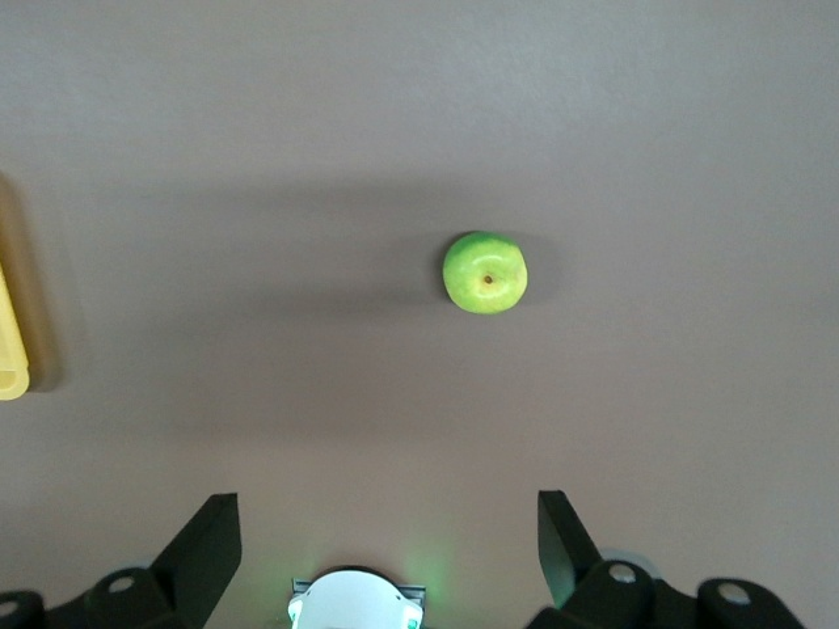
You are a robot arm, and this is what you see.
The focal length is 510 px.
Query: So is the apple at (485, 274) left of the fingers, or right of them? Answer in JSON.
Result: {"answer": "right"}
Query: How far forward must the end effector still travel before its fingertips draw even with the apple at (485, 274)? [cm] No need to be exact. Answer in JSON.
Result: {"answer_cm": 32}
